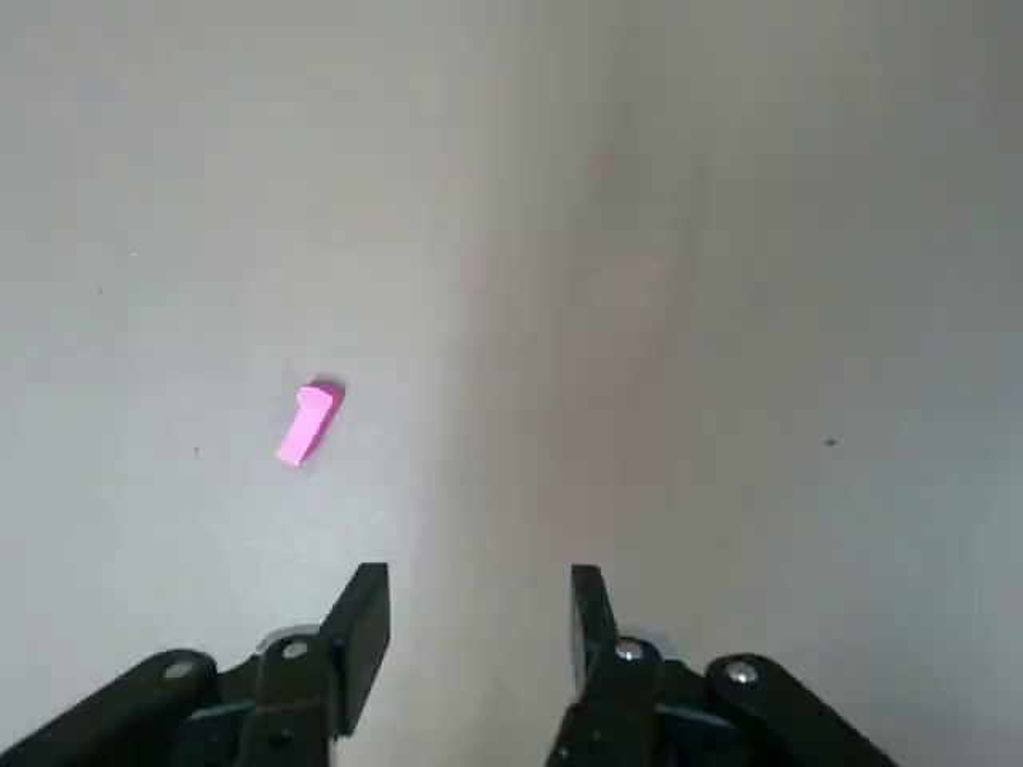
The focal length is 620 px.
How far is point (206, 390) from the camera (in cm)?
28.6
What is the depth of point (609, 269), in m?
0.276
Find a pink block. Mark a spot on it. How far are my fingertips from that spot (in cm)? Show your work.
Where the fingertips would meet: pixel (481, 593), depth ≈ 15.6 cm
Pink block: pixel (317, 398), depth ≈ 27.6 cm
Ahead = object depth − fingertip depth = 27.6 − 15.6 = 12.0 cm
Right of the fingertips ≈ -7.9 cm
Down from the fingertips ≈ -4.8 cm
Total distance = √(ahead² + right² + down²) = √(12.0² + (-7.9)² + (-4.8)²) = 15.1 cm
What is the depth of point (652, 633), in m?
0.297
